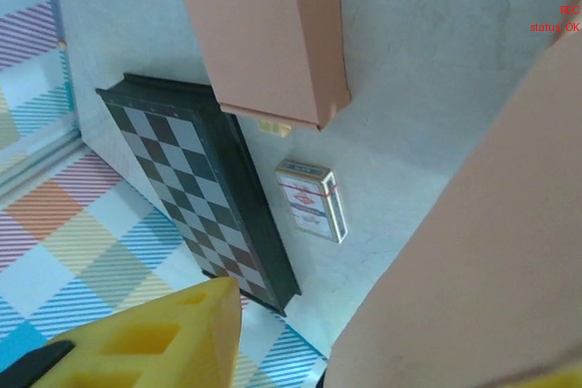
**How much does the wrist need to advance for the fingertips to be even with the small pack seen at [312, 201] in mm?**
approximately 259 mm

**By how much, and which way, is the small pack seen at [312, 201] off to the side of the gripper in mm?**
left: 6 mm

